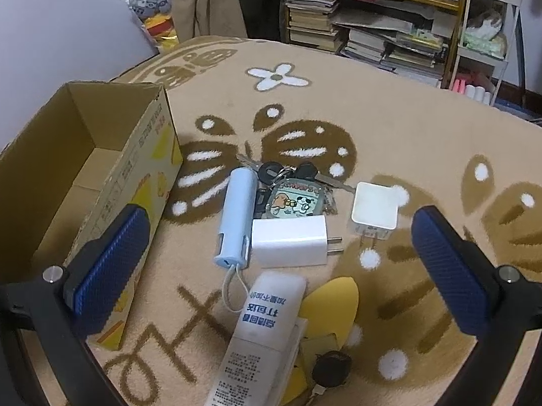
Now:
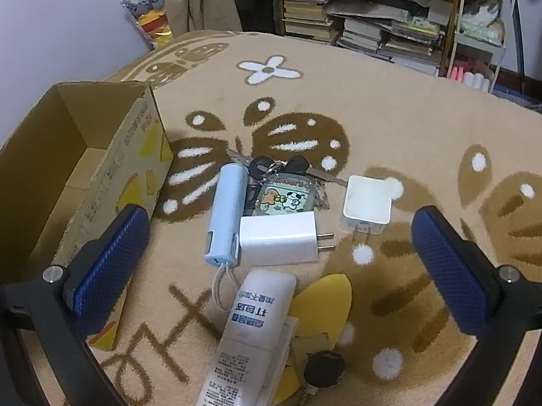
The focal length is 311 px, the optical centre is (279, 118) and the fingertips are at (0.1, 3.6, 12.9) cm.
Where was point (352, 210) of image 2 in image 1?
[360, 215]
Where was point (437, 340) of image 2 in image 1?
[440, 342]
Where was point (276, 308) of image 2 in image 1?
[286, 309]
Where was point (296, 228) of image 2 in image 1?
[306, 232]
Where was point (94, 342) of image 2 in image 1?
[101, 342]
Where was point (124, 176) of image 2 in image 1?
[138, 177]
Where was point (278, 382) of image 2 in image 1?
[287, 382]
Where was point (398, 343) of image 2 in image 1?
[403, 345]
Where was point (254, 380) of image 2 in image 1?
[265, 380]
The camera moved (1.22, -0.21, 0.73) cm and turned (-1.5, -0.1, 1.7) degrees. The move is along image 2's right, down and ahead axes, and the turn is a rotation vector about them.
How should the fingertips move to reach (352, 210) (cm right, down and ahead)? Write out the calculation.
Same point in image 1: (360, 215)
Lens distortion: too large to triangulate
Estimated depth: about 26.5 cm
Right of the camera: about 6.6 cm
Down from the camera: about 8.2 cm
Offset = (right, down, depth) - fingertips = (6.6, 8.2, 26.5) - (0.1, 3.6, 12.9) = (6.5, 4.6, 13.6) cm
Would the fingertips close on that exact spot? no
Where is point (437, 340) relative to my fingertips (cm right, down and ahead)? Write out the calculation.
Same point in image 1: (440, 342)
Lens distortion: too large to triangulate
Estimated depth: about 17.8 cm
Right of the camera: about 12.7 cm
Down from the camera: about 18.0 cm
Offset = (right, down, depth) - fingertips = (12.7, 18.0, 17.8) - (0.1, 3.6, 12.9) = (12.6, 14.4, 4.9) cm
Would the fingertips close on that exact spot? no
